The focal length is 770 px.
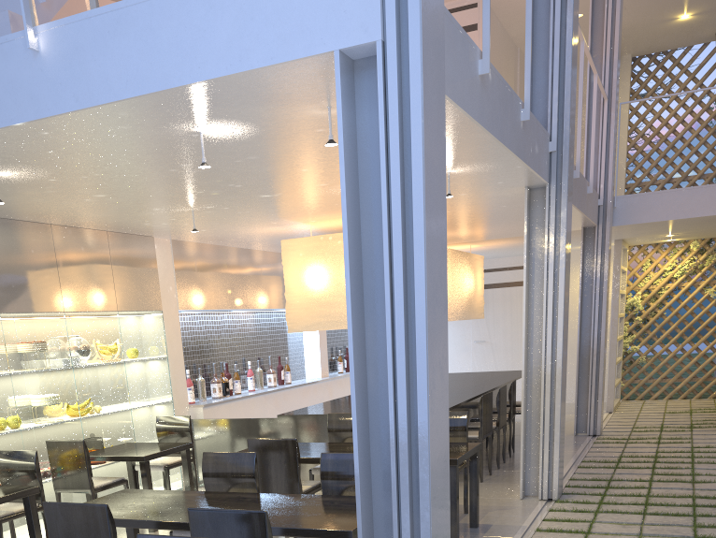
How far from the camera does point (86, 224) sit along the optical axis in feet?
11.1

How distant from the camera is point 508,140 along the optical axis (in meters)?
2.59

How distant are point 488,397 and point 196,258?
168cm

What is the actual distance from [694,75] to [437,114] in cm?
584

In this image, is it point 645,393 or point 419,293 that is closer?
point 419,293

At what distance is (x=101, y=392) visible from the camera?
3.40m

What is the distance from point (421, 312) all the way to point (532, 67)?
2108 mm

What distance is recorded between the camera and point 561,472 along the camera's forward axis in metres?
3.27

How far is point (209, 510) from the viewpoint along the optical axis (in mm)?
1549

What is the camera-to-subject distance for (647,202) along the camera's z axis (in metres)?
5.09

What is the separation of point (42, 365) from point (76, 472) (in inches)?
18.4

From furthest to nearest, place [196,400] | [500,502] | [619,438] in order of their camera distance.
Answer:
[619,438] → [196,400] → [500,502]

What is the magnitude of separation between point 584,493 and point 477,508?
0.72 meters

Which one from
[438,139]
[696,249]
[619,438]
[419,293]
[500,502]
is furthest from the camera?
[696,249]

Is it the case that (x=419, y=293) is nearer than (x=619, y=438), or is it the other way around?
(x=419, y=293)

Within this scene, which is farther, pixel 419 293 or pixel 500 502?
pixel 500 502

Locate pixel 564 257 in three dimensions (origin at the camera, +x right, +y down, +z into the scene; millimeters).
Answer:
(793, -26, 3255)

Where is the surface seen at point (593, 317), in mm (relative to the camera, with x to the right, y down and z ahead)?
(1425, 298, 4987)

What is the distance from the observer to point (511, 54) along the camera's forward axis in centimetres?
630

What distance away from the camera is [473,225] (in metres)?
4.54

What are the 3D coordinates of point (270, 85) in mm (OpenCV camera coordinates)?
(-177, -337, 1769)

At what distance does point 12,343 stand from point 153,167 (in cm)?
107

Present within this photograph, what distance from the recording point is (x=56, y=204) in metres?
2.88
